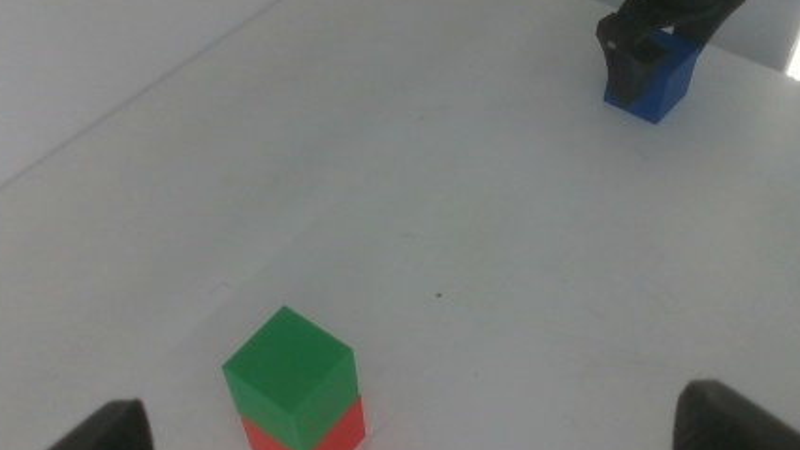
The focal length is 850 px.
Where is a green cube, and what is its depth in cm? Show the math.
Pixel: (290, 369)
Opposite edges: (248, 341), (337, 417)
Span in the image = √((337 − 248)² + (417 − 341)²) = 117 px
True span ≈ 6.5 cm
Distance = focal length × true span ÷ span in the image = 850 × 6.5 ÷ 117 = 47.2 cm
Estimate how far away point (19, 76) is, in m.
0.629
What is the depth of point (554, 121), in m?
0.727
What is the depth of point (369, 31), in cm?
84.3
